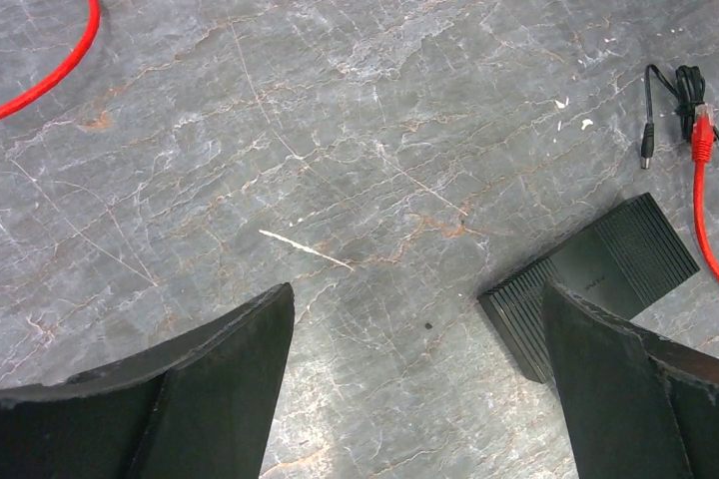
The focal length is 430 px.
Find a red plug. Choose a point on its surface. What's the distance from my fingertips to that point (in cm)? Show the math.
Where the fingertips would meet: at (418, 294), depth ≈ 14.9 cm
Red plug: at (704, 124), depth ≈ 31.8 cm
Forward = object depth − fingertip depth = 31.8 − 14.9 = 16.9 cm
Right of the fingertips ≈ 21.0 cm
Down from the fingertips ≈ -10.5 cm
Distance = √(forward² + right² + down²) = √(16.9² + 21.0² + (-10.5)²) = 28.9 cm
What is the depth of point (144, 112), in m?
0.298
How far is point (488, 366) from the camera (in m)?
0.297
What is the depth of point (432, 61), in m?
0.327
